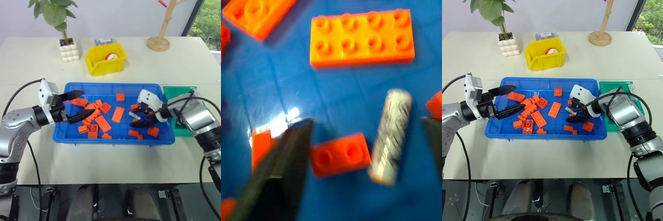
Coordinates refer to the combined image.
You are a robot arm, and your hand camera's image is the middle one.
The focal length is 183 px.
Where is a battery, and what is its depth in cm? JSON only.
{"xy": [391, 137], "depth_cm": 9.5}
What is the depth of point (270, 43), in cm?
12.7
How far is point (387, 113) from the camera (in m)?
0.099
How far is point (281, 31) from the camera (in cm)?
12.8
